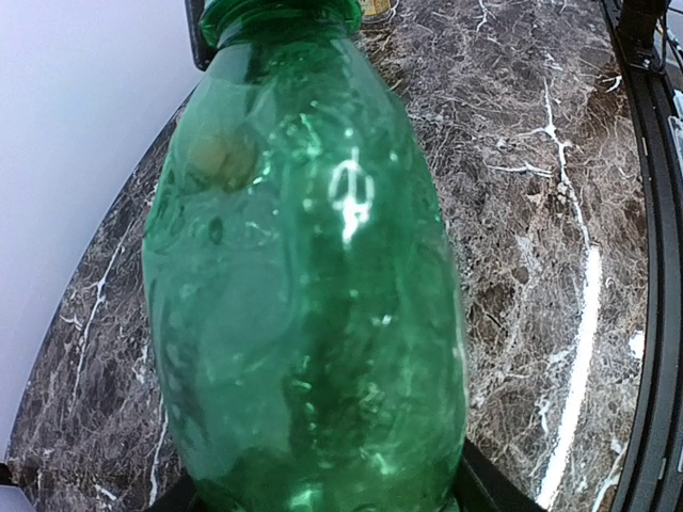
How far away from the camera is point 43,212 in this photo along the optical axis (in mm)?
431

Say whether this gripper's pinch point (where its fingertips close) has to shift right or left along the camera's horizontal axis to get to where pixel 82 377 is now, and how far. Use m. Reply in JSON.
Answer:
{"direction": "left", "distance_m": 0.323}

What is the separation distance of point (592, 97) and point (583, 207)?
0.599 ft

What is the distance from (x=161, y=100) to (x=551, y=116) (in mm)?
626

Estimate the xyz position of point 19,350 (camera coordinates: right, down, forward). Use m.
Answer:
(-0.494, 0.147, 0.418)

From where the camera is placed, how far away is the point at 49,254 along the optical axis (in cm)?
45.3

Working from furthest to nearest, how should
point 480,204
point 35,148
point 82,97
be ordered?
point 82,97 > point 35,148 > point 480,204

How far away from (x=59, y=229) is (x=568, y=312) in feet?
2.175

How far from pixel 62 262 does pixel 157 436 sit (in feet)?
1.138

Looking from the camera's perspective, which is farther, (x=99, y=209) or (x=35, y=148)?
(x=99, y=209)

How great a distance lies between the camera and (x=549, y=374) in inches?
9.70

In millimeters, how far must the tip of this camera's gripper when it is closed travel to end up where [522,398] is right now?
219

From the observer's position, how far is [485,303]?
290 millimetres

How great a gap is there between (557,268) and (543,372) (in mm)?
94

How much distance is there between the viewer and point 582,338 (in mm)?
249

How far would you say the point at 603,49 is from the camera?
0.385 m

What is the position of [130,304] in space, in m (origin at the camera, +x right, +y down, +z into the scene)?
(-0.249, 0.059, 0.404)

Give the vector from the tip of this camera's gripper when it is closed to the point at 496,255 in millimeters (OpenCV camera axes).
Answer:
(145, -55, 213)

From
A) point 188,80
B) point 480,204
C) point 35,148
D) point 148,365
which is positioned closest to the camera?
point 480,204

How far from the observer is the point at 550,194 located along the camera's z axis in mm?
315

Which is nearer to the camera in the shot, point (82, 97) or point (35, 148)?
point (35, 148)

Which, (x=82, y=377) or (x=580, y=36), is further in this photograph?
(x=580, y=36)

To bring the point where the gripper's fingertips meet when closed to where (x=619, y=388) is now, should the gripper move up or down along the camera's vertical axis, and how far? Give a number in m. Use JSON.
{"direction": "down", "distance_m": 0.053}

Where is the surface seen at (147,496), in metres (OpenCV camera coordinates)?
(-0.039, 0.050, 0.058)

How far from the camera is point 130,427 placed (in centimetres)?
32.8

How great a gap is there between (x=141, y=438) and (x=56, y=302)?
0.311m

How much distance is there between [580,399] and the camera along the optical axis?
229mm
